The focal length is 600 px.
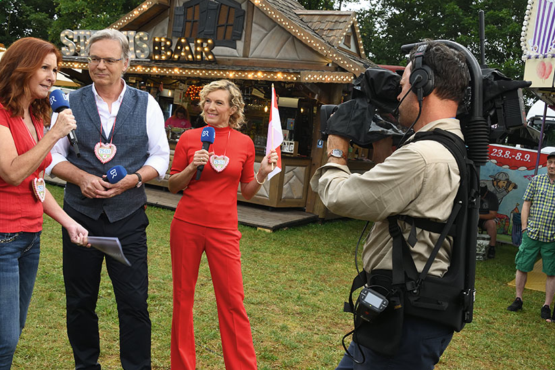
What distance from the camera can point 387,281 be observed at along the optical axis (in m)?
2.18

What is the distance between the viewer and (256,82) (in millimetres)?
13064

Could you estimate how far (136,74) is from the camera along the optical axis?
14.4 m

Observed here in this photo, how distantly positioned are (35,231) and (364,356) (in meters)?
1.68

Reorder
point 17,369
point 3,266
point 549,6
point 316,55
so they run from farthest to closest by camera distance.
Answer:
point 316,55
point 549,6
point 17,369
point 3,266

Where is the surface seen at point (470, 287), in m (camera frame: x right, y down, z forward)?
(0.74, 0.39, 2.26)

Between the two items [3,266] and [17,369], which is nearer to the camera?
[3,266]

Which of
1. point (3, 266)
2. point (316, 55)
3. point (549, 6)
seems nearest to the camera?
point (3, 266)

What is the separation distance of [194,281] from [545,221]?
496cm

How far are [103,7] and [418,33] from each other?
1525 centimetres

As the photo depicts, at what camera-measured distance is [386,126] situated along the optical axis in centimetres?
243

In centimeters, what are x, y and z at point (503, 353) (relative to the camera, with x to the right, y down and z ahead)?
(221, 164, 573)

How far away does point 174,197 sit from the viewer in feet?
41.8

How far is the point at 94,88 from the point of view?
3523 mm

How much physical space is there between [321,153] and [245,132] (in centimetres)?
231

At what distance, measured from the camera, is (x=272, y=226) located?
10.7m

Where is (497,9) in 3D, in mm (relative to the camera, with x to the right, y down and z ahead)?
(10805, -8622, 29698)

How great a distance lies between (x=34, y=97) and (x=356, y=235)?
9161mm

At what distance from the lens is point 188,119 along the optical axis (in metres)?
14.6

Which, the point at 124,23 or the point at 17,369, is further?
the point at 124,23

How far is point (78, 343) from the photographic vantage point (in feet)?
11.9

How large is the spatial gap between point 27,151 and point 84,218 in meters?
0.75

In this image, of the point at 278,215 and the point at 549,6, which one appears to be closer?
the point at 549,6
